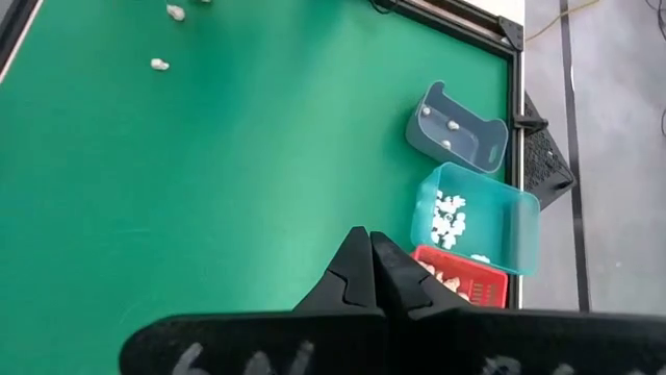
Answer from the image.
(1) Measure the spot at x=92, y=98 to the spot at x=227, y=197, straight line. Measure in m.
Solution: 0.20 meters
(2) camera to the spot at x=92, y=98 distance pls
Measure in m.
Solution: 0.42 meters
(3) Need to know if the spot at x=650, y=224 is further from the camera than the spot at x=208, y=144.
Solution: yes
